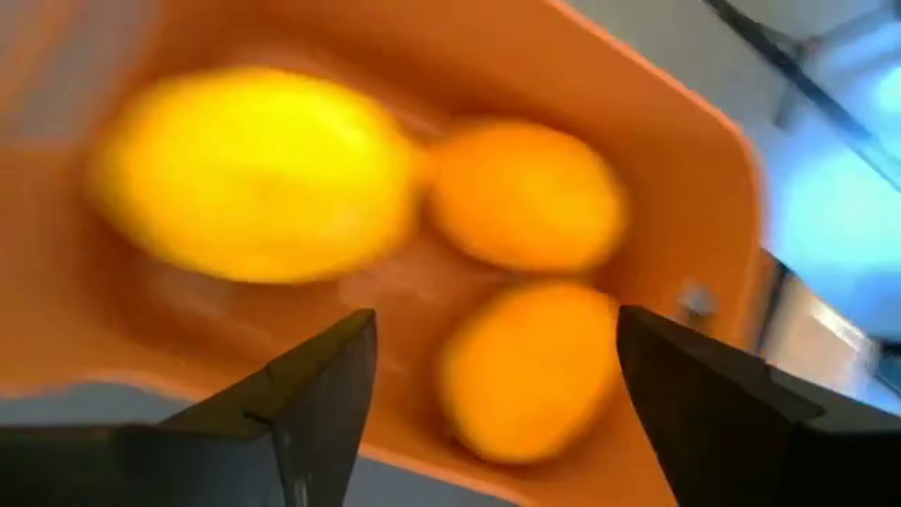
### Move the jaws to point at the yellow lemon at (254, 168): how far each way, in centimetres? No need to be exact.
6 cm to the left and 3 cm up

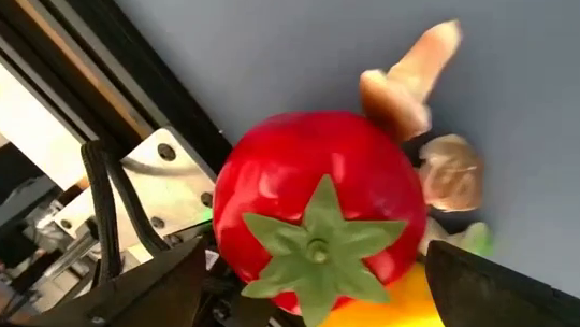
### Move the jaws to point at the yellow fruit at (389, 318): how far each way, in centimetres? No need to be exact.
4 cm to the right and 4 cm down

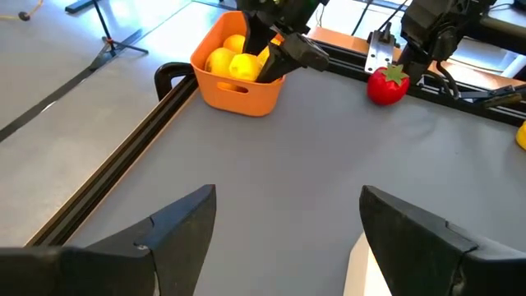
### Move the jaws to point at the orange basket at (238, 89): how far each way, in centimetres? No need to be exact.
5 cm to the left and 1 cm up

